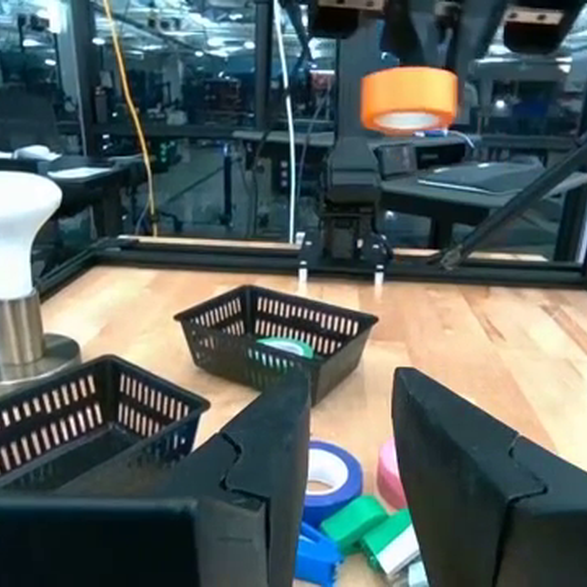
Prompt: In a Cartesian frame with y pointing up over the image, would subtracting the y of the blue roll at <336, 472> from the y of the orange roll at <410, 95> give a negative or positive number?
Response: positive

Prompt: Compared with the left side of the image, does the right side show more or less of the orange roll at <410, 95>?
Response: more

Prompt: Turn the image upside down: which of the orange roll at <410, 95> or the blue roll at <336, 472> would now appear lower?
Response: the orange roll

Prompt: Would someone who claims the orange roll at <410, 95> lies right of the image centre be mistaken?
Response: no

